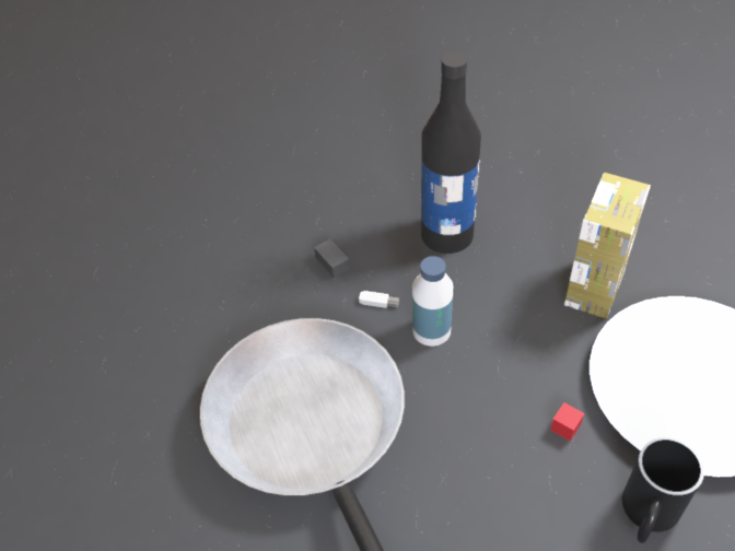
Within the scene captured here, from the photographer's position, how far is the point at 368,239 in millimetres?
1197

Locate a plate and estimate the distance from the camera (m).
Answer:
(700, 383), 1.013 m

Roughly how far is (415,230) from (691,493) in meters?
0.536

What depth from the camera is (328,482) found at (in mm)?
953

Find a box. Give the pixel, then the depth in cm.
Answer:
(605, 244), 99.0 cm

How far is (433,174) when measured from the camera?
1.066 m

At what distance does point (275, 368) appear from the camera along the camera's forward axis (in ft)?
3.468

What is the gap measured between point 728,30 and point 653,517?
1020 mm

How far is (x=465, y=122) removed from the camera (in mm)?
1017

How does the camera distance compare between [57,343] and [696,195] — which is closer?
[57,343]

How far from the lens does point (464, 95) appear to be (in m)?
0.997

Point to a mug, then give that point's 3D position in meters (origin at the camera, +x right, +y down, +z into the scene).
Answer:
(667, 473), at (0.335, 0.221, 0.917)

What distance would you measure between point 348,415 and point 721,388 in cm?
45.8

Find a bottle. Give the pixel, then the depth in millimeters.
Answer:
(450, 164), 1043 millimeters

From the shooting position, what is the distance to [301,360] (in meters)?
1.064

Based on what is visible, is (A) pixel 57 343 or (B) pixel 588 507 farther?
(A) pixel 57 343

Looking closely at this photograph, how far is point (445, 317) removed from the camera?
1035mm

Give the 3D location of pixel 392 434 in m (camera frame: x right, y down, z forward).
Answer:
(0.028, 0.182, 0.947)

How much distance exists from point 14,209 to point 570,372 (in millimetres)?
852

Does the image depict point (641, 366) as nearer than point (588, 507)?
No

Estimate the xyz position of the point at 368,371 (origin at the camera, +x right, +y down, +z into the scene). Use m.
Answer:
(0.001, 0.120, 1.040)
